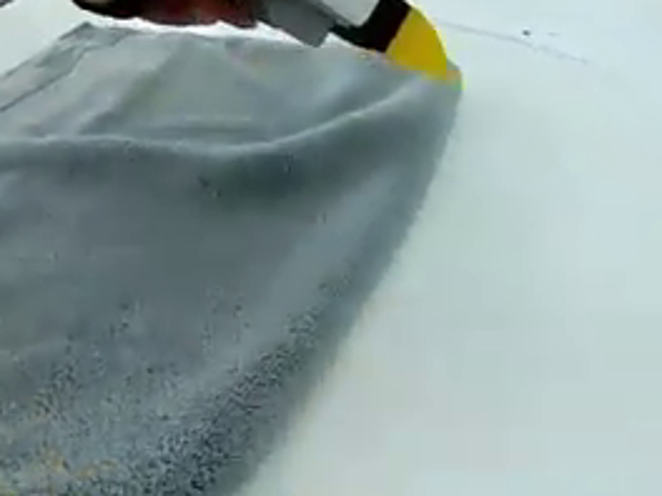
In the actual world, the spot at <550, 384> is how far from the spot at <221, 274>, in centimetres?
around 13.9 cm
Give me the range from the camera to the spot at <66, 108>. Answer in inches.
around 13.0 in
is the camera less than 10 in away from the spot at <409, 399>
yes
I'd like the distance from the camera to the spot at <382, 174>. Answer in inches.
around 10.7 in
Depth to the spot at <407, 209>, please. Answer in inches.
around 9.9 in
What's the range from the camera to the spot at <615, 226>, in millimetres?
around 253 mm
